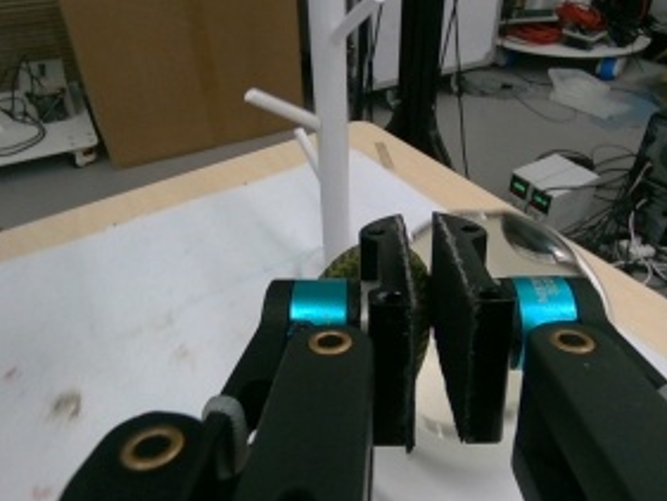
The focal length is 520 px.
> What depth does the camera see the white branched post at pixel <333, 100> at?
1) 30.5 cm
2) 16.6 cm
1) 30.5 cm
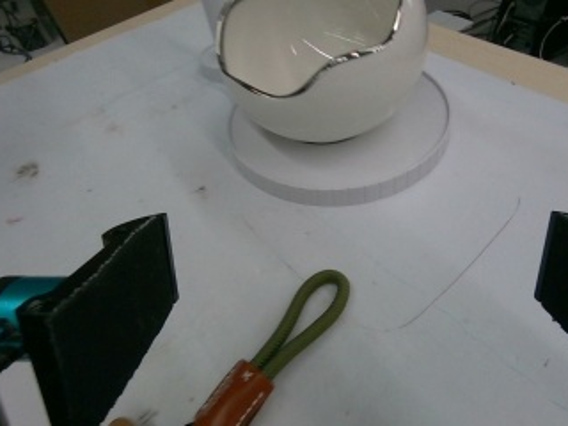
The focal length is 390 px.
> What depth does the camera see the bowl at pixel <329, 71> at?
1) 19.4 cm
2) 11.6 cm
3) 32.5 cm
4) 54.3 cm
1) 19.4 cm
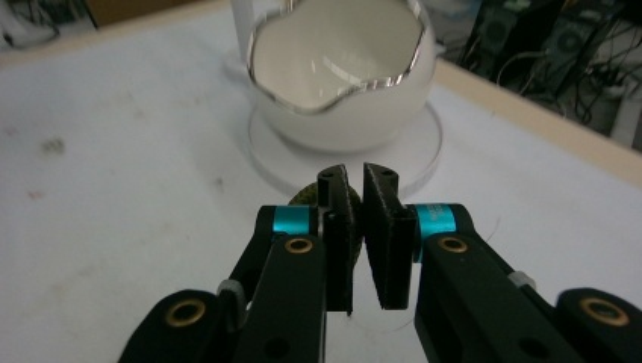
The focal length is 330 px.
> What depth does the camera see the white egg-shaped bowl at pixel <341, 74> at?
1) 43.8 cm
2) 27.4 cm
2) 27.4 cm
